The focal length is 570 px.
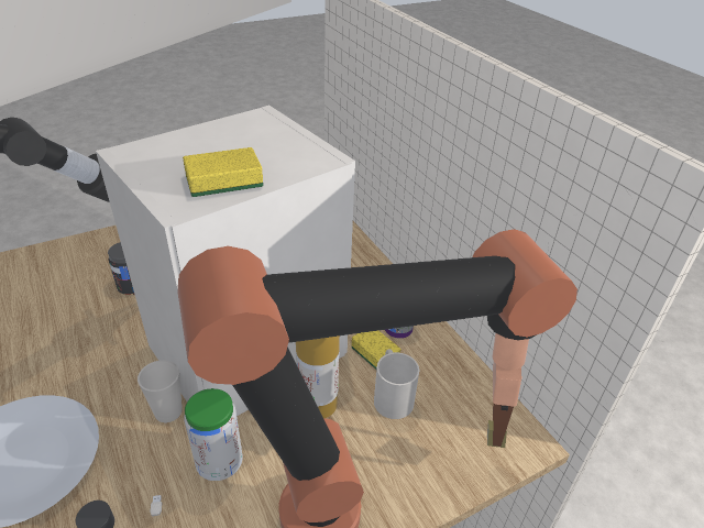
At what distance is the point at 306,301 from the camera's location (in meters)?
0.60

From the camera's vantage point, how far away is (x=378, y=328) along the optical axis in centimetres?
65.2

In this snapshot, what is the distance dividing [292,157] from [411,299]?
1.242 feet

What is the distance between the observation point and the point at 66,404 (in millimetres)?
1050

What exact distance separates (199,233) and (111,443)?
18.59 inches

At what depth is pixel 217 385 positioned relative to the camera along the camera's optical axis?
98.4 cm

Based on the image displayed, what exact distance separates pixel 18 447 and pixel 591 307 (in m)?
1.00

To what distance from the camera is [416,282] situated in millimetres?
657

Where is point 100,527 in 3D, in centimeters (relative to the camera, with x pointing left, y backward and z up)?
(38.0, -86.6, -39.8)

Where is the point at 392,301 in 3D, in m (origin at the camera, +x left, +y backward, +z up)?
(-0.045, -0.639, -0.042)

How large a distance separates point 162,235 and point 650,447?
5.766 feet

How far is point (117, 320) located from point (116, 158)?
47.9cm

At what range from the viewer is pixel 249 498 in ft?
3.08

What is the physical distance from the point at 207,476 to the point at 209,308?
52.5 cm

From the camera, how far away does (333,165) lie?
0.90 metres

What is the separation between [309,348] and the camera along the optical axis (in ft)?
3.12

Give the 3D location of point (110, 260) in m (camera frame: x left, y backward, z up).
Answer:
(0.530, -1.259, 0.009)

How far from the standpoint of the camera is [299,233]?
0.92 meters
